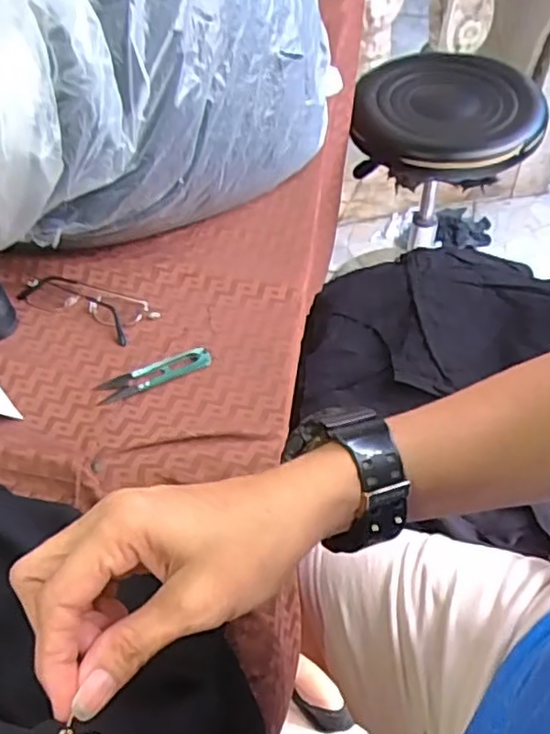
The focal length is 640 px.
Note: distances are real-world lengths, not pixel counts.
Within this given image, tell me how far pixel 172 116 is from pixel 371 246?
1093 millimetres

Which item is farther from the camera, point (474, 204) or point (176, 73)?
point (474, 204)

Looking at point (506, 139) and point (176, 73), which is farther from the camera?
point (506, 139)

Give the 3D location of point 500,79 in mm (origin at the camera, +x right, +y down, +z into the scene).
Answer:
(363, -463, 1072)

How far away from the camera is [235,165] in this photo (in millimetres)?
614

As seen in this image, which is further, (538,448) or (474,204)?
(474,204)

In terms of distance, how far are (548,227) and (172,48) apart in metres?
1.30

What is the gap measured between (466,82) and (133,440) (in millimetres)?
912

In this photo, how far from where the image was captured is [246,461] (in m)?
0.49

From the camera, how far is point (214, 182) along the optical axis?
609 mm

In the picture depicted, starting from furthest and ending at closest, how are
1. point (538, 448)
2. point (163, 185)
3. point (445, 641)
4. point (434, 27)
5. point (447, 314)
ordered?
point (434, 27), point (447, 314), point (163, 185), point (445, 641), point (538, 448)

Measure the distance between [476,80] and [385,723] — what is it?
996mm

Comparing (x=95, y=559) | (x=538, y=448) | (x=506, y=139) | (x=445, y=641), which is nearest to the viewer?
(x=95, y=559)

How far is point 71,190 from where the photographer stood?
51.0cm

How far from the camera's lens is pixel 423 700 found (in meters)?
0.47

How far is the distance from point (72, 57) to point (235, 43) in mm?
169

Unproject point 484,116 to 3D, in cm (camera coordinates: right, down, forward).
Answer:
(33.3, -39.7, 105.2)

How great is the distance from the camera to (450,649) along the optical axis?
0.47 meters

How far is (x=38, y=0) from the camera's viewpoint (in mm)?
447

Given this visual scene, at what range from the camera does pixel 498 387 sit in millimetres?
338

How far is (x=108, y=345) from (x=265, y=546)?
1.165ft

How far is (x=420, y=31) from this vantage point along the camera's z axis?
2228 mm

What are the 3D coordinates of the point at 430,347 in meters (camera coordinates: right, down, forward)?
(0.171, -0.021, 0.715)
